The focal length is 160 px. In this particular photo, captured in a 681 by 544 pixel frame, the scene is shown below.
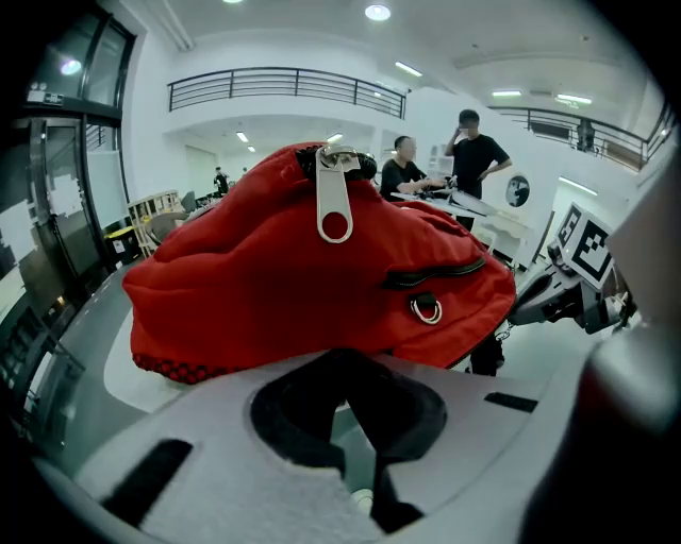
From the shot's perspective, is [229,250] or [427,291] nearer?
[229,250]

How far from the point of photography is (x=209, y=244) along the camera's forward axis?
0.273 ft

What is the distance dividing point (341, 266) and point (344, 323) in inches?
1.43

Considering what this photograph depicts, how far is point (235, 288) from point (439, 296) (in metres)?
0.16

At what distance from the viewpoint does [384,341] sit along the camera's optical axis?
0.331 ft

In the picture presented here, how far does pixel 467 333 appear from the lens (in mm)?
116

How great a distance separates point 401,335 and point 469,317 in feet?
0.28

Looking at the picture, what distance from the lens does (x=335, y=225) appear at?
8.9 centimetres

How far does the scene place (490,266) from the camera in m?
0.18

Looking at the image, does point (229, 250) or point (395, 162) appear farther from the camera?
point (395, 162)

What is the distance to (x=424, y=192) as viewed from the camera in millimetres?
1200

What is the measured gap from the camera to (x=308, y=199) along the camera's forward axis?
0.09 meters

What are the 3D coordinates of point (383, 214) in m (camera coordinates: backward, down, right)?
(-0.085, -0.032, 0.023)

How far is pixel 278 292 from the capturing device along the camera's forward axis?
8.7 centimetres

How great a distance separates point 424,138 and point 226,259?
190.44 inches

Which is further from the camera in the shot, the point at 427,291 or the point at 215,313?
the point at 427,291

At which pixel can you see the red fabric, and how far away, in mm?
[298,265], 90 mm

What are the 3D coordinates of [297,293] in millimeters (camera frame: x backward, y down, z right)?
(-93, 13, -26)
